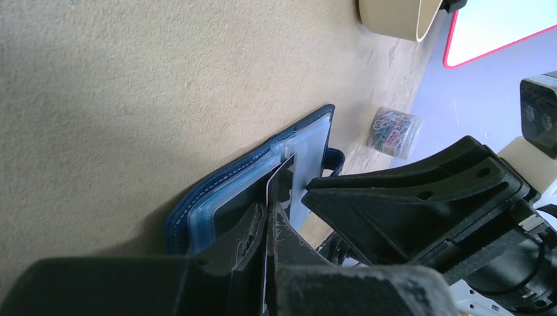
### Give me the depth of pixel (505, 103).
58 centimetres.

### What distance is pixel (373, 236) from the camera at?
It's about 20 centimetres away.

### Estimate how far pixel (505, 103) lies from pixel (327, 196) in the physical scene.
Straight line: 59 centimetres.

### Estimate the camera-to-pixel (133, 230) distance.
It's roughly 10 centimetres from the lens.

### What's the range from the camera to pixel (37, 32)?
Depth: 6 centimetres.

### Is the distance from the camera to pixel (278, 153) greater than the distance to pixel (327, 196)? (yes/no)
no

